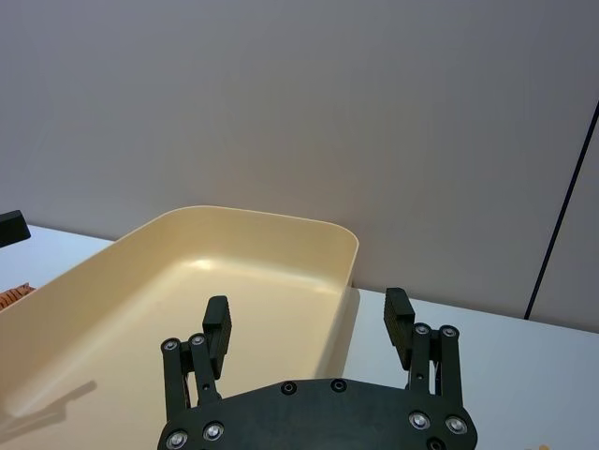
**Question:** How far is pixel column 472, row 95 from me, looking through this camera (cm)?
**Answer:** 35.6 centimetres

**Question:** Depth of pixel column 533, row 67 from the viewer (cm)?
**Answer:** 33.4 centimetres

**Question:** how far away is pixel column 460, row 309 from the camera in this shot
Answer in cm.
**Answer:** 42.8 centimetres

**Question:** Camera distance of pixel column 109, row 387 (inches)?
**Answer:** 12.4 inches

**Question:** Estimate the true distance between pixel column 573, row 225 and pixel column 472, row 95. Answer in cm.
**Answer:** 17.2 centimetres

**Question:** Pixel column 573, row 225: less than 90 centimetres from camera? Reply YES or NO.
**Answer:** YES

